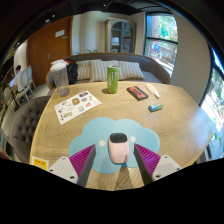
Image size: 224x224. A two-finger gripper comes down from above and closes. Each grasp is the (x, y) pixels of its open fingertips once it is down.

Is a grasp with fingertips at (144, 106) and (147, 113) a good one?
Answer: No

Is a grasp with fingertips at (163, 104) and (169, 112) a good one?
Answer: No

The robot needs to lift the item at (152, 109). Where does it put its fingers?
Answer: [[149, 104], [162, 112]]

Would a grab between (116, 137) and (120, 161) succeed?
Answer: No

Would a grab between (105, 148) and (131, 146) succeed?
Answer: Yes

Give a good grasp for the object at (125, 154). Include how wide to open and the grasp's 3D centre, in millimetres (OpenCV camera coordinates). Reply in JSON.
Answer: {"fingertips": [[105, 149], [131, 148]], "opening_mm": 80, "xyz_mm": [20, 115, 254]}

